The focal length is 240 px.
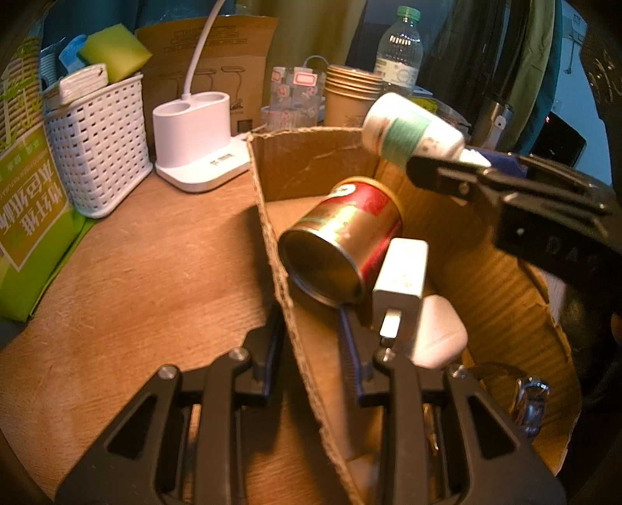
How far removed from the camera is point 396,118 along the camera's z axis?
0.111 metres

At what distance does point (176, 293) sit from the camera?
134mm

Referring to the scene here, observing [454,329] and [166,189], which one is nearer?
[454,329]

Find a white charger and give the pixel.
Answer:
(400,276)

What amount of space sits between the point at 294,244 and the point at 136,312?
111 mm

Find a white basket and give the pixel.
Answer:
(97, 136)

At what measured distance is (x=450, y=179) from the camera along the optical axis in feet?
0.294

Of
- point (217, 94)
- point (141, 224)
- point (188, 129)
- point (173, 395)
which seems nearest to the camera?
point (173, 395)

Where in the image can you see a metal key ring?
(528, 396)

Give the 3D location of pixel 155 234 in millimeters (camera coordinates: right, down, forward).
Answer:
(-122, -13, 162)

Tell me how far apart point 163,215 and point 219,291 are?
0.095 m

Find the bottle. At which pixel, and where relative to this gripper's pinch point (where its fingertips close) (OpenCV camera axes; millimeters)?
(412, 131), offset (56, -99, -23)

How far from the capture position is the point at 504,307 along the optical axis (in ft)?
0.345

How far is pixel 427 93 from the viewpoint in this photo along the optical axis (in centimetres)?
38.6

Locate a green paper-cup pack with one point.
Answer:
[27, 217]

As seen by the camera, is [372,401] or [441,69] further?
[441,69]

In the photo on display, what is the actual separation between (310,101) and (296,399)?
272 millimetres

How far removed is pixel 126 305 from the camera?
12.0 cm

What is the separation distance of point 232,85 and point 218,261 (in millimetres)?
224

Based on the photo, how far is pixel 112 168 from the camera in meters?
0.151

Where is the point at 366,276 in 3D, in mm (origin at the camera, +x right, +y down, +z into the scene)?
(27, 12, 109)

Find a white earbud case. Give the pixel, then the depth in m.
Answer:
[439,338], 0.109 m

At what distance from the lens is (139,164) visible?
19.1 centimetres
